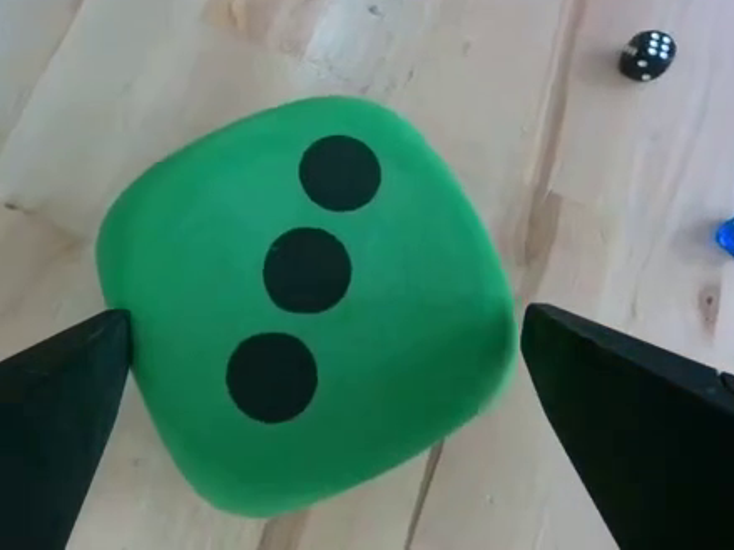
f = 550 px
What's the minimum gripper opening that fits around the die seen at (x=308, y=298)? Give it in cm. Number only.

7.7

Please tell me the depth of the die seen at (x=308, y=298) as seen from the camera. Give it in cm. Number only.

10.7

